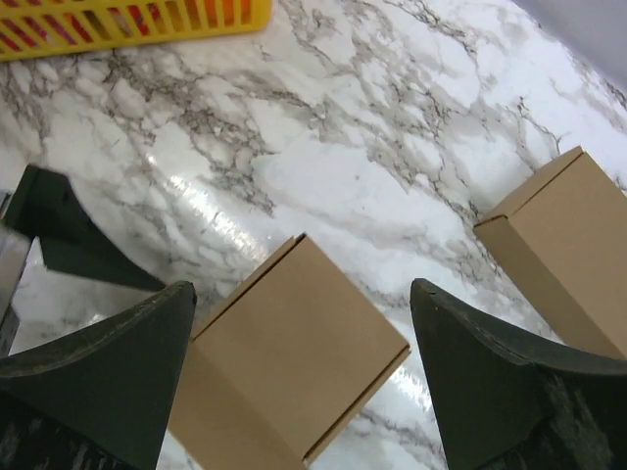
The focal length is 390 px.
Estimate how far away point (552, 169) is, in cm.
31.0
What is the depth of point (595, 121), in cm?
36.9
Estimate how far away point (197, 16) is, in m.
0.32
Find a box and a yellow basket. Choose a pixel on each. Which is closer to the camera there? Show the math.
Box: at (297, 350), depth ≈ 25.5 cm
Yellow basket: at (37, 28), depth ≈ 30.1 cm
Depths: 25.5 < 30.1
Closer to the camera: box
